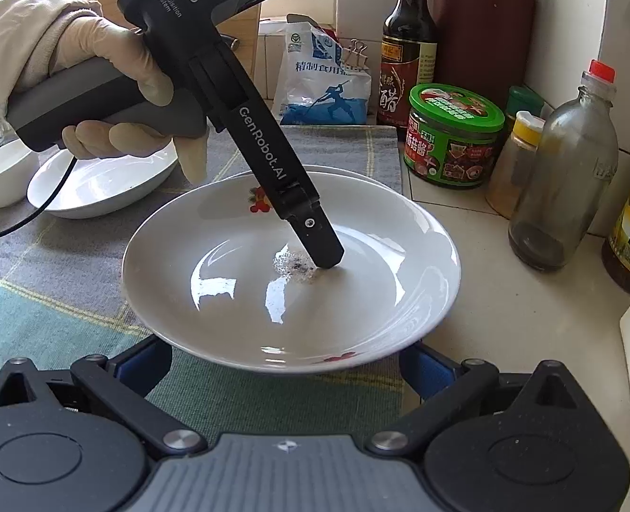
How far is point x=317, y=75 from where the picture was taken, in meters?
Looks like 0.406 meters.

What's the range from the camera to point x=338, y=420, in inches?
I'd say 6.7 inches.

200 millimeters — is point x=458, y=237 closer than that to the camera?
No.

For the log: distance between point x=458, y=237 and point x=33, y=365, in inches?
Somewhere around 11.7 inches.

